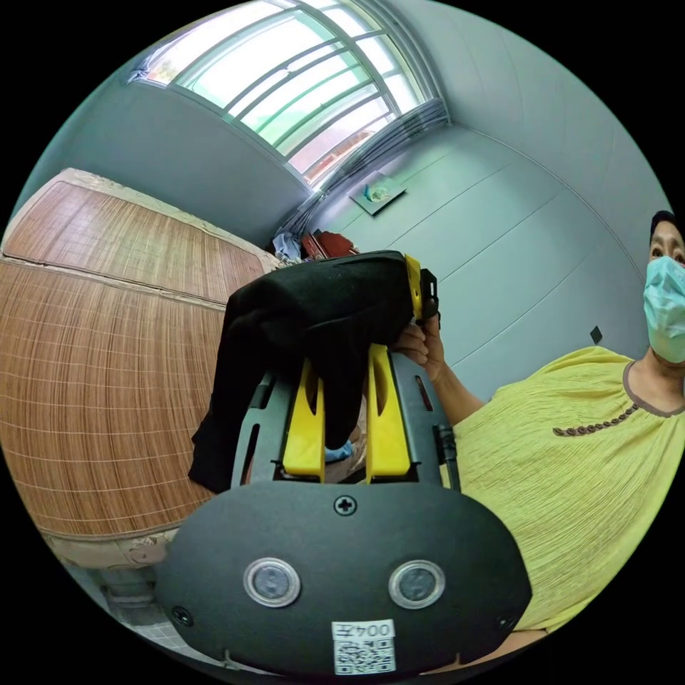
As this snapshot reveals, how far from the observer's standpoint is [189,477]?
28.5 centimetres

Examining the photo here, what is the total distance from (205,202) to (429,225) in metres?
1.909

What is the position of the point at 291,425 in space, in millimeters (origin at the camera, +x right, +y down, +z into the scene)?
(-22, 30, 74)

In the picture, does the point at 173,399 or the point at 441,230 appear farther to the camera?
the point at 441,230

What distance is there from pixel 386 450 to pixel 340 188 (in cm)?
237.9

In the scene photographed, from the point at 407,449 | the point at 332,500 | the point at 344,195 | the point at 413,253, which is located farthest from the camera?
the point at 344,195

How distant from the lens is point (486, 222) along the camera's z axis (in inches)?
38.65

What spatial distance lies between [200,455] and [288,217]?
2255mm

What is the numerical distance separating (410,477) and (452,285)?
1278mm

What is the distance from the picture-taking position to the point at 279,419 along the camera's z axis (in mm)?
76

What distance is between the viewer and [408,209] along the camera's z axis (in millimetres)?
1345

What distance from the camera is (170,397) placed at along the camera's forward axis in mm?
350

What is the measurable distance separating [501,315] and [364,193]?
1.660m

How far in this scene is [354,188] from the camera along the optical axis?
5.663 ft

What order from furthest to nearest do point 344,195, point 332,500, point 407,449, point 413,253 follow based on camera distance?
1. point 344,195
2. point 413,253
3. point 407,449
4. point 332,500

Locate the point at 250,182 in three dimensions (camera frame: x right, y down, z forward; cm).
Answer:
(-87.2, -151.1, 131.8)

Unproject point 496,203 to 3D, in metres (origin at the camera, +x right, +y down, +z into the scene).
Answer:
(1.057, -1.016, 0.934)

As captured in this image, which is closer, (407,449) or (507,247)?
(407,449)

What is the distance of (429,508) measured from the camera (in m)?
0.043

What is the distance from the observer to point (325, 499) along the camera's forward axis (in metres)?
0.047

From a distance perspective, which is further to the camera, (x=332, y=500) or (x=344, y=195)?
(x=344, y=195)

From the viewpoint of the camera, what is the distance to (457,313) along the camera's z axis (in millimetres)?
1055

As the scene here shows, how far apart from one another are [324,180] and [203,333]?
6.664 feet
